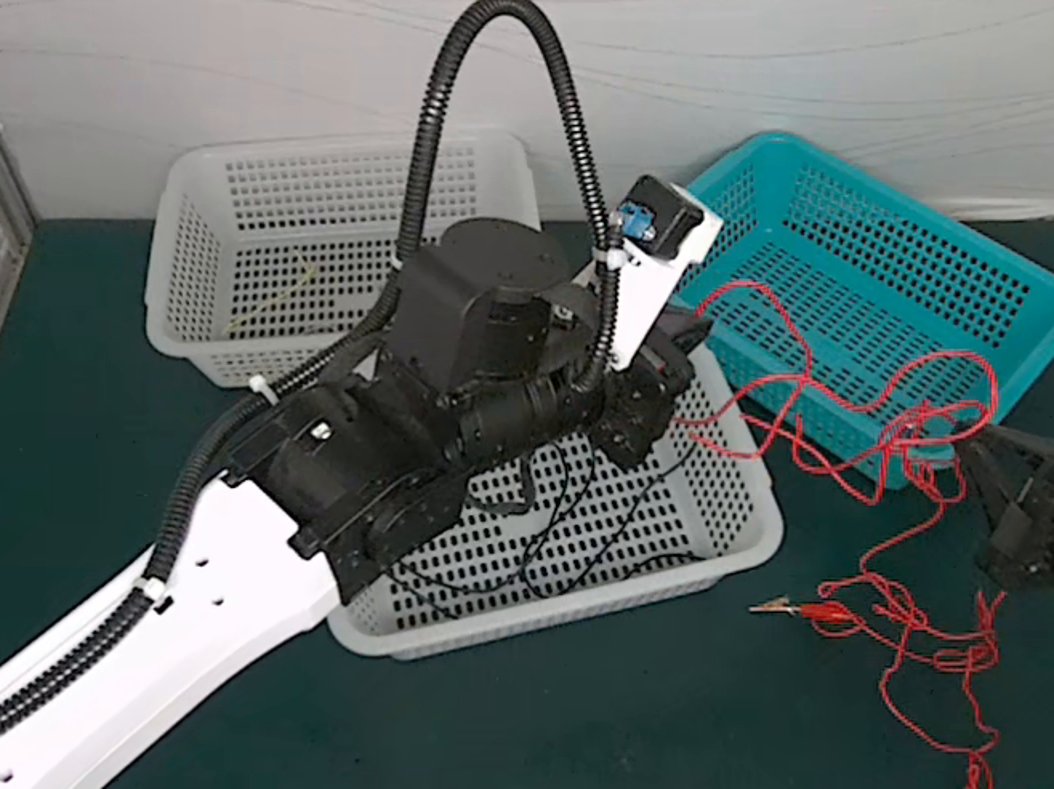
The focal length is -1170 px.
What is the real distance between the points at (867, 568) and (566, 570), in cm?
25.3
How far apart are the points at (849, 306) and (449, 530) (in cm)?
75.8
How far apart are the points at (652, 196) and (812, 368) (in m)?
0.614
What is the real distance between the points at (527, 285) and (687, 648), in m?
0.535
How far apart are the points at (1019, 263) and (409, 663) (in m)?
0.655
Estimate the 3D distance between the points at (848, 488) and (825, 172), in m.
0.516
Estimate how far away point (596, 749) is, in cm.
89.8
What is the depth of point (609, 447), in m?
0.624
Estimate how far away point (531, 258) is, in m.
0.519
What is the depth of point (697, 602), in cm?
94.3
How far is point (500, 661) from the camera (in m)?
0.923
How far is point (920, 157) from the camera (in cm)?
121.1
